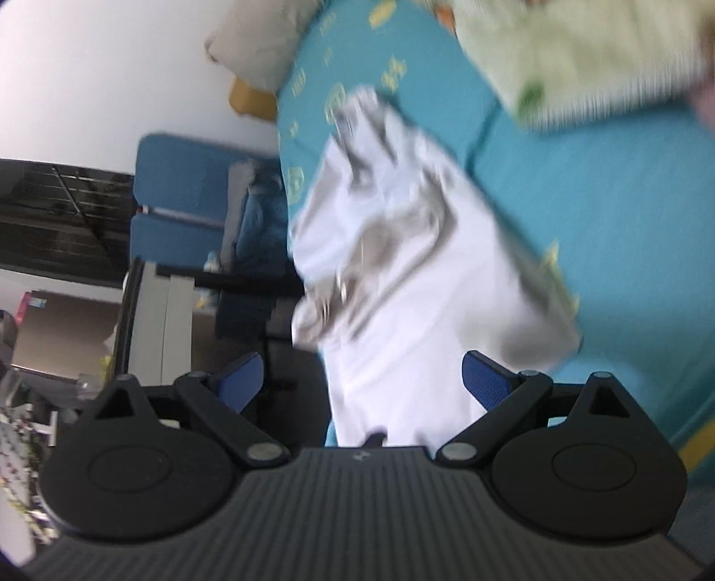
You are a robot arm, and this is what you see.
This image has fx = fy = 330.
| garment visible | Yep |
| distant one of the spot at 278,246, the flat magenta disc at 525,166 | Flat magenta disc not found |
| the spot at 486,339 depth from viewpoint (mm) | 207 |
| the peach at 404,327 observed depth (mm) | No peach in view |
